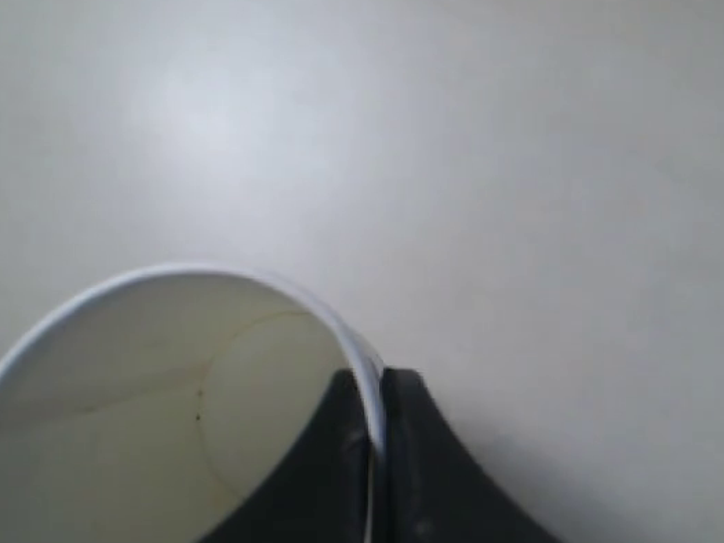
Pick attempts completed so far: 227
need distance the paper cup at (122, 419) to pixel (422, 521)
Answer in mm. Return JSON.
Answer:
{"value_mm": 90}
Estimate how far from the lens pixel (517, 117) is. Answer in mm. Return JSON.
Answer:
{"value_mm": 219}
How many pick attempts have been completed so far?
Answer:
227 pick attempts
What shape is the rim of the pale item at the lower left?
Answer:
The rim is round, though part of it is cut off by the edge of the photo.
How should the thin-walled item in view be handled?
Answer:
Hold it with a light grip so its thin wall doesn't get crushed.
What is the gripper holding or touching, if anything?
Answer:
the side of a white cup
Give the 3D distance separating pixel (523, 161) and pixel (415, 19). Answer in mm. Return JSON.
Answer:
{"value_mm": 67}
